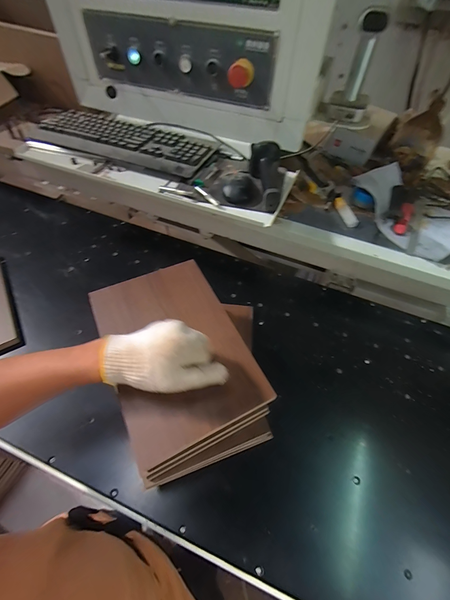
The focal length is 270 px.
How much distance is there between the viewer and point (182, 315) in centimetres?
48.3

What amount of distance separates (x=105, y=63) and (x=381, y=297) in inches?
44.16

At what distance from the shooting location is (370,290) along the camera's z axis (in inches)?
41.54

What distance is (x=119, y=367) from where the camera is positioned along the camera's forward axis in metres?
0.330

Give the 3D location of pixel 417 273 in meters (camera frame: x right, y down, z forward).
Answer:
(0.428, -0.060, 0.610)

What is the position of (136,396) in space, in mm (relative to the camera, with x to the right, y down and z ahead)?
(-126, 138, 391)

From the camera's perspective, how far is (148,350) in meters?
0.331

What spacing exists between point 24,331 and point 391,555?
816 mm

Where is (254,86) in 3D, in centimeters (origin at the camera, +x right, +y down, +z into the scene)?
(6.2, -44.2, 56.6)

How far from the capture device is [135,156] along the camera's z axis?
627 mm

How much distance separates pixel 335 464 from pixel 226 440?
228 millimetres

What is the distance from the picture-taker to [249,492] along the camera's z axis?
493 mm

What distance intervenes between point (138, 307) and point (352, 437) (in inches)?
18.49

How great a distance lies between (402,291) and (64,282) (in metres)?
1.125

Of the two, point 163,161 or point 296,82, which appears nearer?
point 296,82

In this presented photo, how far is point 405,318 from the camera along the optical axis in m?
0.699

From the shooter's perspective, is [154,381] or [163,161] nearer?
[154,381]

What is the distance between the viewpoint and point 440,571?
1.387 ft

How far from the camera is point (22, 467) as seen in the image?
3.764 ft

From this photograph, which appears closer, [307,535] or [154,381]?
[154,381]

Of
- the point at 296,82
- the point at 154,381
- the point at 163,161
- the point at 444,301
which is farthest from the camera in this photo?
the point at 444,301

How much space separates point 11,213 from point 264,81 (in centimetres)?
85.1

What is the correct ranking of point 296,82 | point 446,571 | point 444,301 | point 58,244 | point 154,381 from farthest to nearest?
point 444,301 → point 58,244 → point 296,82 → point 446,571 → point 154,381
